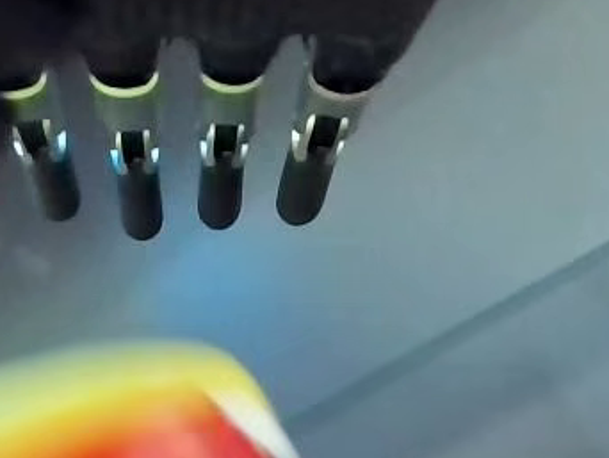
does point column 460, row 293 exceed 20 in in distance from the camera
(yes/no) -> no
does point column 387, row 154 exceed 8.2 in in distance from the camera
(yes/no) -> yes
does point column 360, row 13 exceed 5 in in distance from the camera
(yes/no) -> no
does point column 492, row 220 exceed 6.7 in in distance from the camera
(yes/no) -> yes
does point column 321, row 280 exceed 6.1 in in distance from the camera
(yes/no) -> yes
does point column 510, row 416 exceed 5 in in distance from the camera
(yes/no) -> yes
